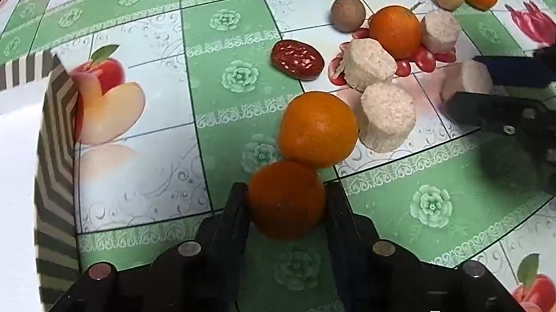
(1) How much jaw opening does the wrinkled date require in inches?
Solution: 0.7 inches or so.
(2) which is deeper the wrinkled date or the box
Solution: Farther: the wrinkled date
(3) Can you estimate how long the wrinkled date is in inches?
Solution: Roughly 1.1 inches at its longest.
